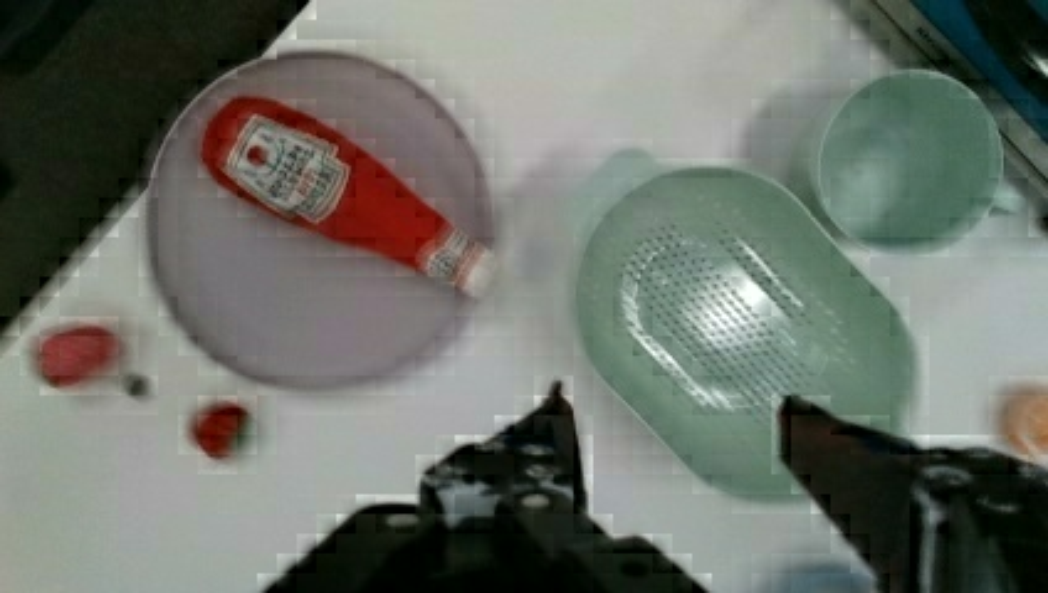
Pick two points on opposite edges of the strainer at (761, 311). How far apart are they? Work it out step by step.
Real size ≈ 17.5 cm
Endpoints: (643, 418), (834, 245)
Apparent size = √((834 − 643)² + (418 − 245)²) = 258 px
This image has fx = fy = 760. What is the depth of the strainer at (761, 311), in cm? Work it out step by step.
Depth = focal length × real size / apparent size = 760 × 17.5 / 258 = 51.6 cm
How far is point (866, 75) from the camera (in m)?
0.59
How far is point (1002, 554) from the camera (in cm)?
9.3
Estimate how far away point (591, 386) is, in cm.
57.3
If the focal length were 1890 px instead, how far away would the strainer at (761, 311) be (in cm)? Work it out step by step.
Depth = focal length × real size / apparent size = 1890 × 17.5 / 258 = 128.2 cm
